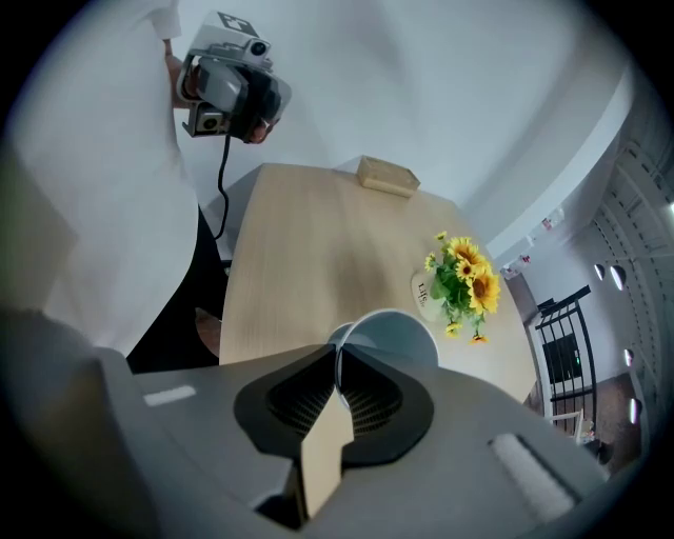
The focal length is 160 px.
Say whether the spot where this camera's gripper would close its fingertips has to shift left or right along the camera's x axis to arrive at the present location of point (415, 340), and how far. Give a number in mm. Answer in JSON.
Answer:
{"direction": "right", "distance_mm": 68}

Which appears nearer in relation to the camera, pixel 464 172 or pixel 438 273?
pixel 438 273

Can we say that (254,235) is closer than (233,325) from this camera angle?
No

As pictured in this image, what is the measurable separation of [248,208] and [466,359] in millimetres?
656

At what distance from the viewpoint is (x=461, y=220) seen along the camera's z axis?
0.666 metres

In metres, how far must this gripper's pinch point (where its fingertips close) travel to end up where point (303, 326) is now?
0.166

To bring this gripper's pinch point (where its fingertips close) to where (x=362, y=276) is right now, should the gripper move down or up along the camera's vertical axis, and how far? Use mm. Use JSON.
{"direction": "up", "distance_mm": 39}

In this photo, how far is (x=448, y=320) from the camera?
254 mm

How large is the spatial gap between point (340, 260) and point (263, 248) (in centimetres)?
16.6

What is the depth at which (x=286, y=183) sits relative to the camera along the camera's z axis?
1.482ft

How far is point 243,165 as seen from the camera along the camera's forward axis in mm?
483

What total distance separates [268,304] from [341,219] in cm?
28.6

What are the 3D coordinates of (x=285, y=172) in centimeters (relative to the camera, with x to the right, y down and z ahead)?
(-18.2, -33.8, 48.5)

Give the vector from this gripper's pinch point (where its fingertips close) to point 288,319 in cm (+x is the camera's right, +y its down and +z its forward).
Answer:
(-7.9, 3.1, 15.1)

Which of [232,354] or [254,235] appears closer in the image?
[232,354]

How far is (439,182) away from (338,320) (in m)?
0.821

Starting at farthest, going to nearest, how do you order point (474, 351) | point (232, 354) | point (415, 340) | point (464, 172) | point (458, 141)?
point (464, 172) > point (458, 141) > point (474, 351) > point (232, 354) > point (415, 340)

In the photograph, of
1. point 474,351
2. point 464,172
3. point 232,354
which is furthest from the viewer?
point 464,172

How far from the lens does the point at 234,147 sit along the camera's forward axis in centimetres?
41.8

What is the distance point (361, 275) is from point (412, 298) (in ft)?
0.426

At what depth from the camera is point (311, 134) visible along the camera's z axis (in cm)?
44.4

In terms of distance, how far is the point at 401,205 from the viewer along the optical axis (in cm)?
54.7

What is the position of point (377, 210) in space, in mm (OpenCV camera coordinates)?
(125, -194, 489)

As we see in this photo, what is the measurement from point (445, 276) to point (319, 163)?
0.571 m

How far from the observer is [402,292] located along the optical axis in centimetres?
34.5

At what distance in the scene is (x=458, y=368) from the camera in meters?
0.277

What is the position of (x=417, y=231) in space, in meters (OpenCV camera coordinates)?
(0.261, -0.129, 0.490)
